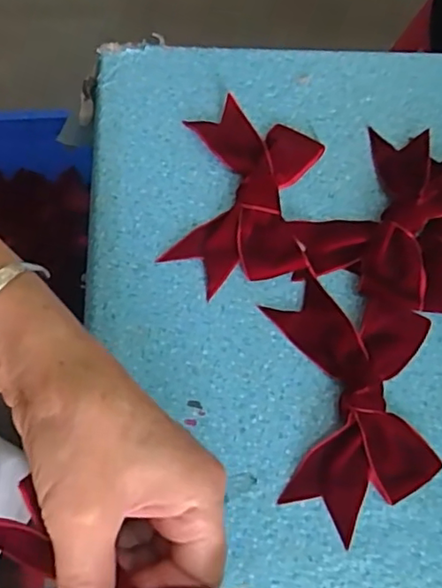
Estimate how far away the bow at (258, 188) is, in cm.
39.3
